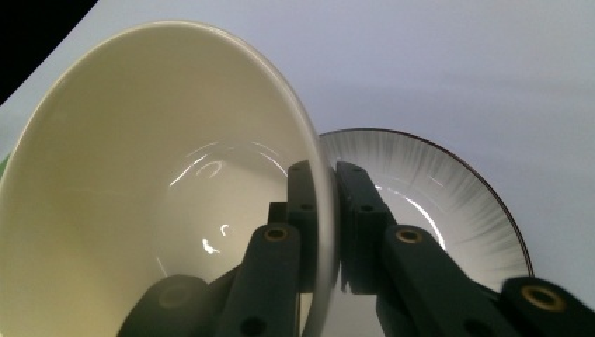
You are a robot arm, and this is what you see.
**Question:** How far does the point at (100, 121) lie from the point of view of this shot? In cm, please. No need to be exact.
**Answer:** The camera is 14 centimeters from the point at (100, 121).

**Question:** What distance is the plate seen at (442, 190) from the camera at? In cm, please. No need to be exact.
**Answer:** The depth is 19 centimeters.

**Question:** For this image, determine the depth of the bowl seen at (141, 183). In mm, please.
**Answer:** Its depth is about 160 millimeters.

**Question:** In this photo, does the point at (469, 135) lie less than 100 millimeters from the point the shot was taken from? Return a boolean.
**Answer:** false

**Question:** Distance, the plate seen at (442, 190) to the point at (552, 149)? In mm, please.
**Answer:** Approximately 78 millimeters.

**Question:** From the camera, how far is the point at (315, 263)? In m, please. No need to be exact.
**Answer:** Approximately 0.07 meters.

